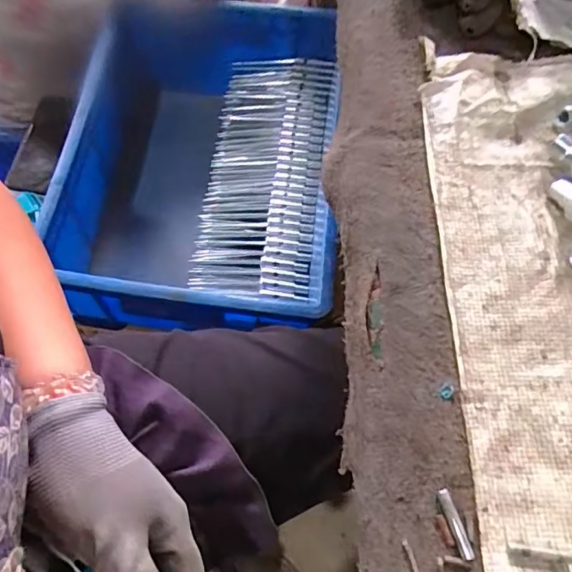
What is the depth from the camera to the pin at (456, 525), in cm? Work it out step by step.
Edge pixels: (439, 489), (471, 562)
True size across the view ≈ 3.6 cm
Size in pixels = √((471 - 439)² + (562 - 489)²) = 80 px
Focal length ≈ 490 px
Depth = focal length · true size / size in pixels = 490 · 3.6 / 80 = 22.1 cm
